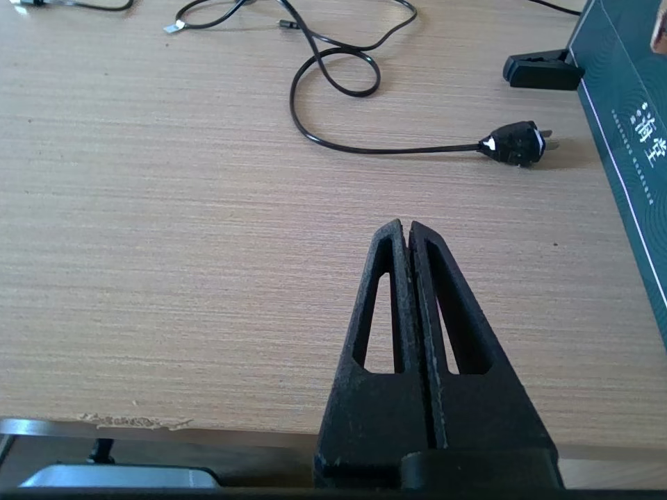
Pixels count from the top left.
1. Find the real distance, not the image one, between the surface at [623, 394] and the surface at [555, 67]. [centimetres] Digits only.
28.6
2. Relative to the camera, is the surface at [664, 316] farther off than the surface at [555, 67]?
Nope.
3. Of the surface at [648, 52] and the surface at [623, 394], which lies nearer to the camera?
surface at [623, 394]
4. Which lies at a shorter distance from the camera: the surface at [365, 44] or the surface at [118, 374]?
surface at [118, 374]
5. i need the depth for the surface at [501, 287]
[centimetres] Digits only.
30.1
